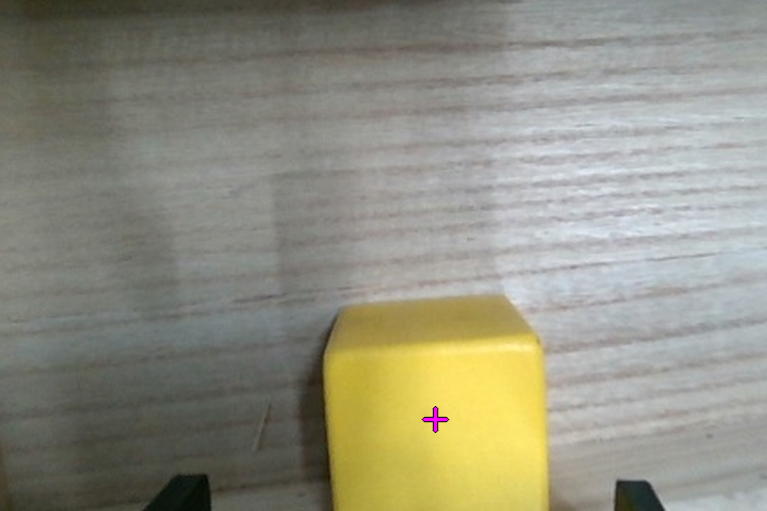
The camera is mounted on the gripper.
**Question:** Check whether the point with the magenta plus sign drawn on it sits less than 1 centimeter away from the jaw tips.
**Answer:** Nope.

